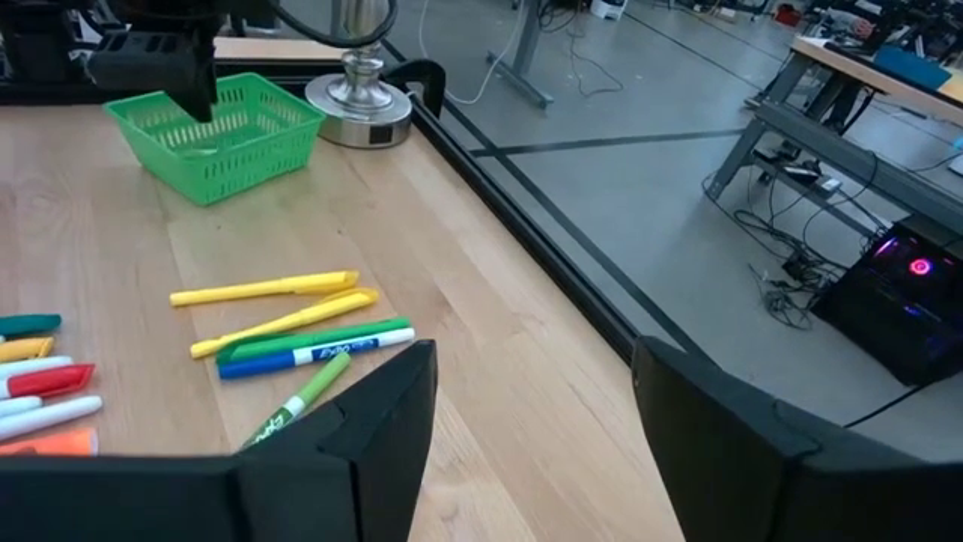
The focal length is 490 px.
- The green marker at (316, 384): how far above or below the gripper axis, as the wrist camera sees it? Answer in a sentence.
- The up/down move of the end effector in its own frame that lines it up with the green marker at (316, 384) is 12.7 centimetres down.
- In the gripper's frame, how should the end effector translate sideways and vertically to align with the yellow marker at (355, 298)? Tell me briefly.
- Shift 11.1 centimetres left and 9.6 centimetres down.
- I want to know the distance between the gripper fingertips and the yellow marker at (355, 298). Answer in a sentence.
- The yellow marker at (355, 298) sits 29.4 centimetres from the gripper's fingertips.
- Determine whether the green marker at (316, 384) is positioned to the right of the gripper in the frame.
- No.
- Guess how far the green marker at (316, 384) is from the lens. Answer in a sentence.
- Seen from the camera, the green marker at (316, 384) lies at a depth of 32.4 centimetres.
